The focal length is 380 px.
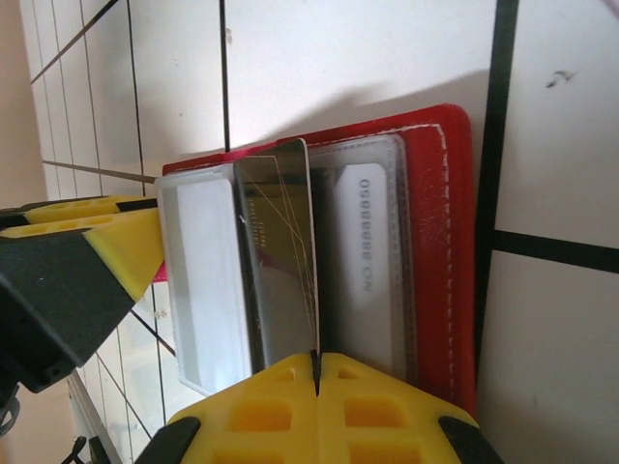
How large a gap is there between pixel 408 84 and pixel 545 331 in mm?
57

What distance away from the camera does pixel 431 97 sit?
0.08 metres

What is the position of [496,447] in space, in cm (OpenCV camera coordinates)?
(4.0, 4.4, 8.0)

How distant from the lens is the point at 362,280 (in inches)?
3.58

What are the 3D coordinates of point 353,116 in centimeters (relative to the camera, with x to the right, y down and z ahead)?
(1.1, -3.0, 9.6)

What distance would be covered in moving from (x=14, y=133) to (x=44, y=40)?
0.23 meters

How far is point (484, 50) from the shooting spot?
7.0 cm

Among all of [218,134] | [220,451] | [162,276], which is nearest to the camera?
[220,451]

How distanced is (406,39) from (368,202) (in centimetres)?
3.6

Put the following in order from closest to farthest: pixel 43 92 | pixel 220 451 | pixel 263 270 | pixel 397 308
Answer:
1. pixel 220 451
2. pixel 397 308
3. pixel 263 270
4. pixel 43 92

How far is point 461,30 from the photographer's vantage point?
7.3cm

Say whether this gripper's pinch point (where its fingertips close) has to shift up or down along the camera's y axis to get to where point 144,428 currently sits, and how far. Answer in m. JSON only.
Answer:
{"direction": "down", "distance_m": 0.121}

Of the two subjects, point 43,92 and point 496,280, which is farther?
point 43,92

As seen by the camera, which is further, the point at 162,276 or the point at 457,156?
the point at 162,276

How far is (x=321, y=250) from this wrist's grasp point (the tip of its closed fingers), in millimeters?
31

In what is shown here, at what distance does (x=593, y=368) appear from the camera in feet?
0.21

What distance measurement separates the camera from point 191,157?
17.0 cm

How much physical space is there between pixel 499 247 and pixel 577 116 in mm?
26

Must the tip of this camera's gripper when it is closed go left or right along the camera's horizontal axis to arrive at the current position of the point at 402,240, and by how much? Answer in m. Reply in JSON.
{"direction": "right", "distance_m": 0.018}

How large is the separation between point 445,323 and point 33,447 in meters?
0.82

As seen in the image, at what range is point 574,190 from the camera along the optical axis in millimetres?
63

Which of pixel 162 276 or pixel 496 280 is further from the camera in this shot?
pixel 162 276

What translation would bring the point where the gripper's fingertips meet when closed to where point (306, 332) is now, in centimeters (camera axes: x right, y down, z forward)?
(-0.3, -0.7, 1.5)

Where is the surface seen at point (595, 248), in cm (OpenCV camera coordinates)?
(4.7, 0.2, 6.2)

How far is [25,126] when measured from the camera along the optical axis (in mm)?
552

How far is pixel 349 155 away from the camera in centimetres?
8.9

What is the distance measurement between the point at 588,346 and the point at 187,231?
0.432ft
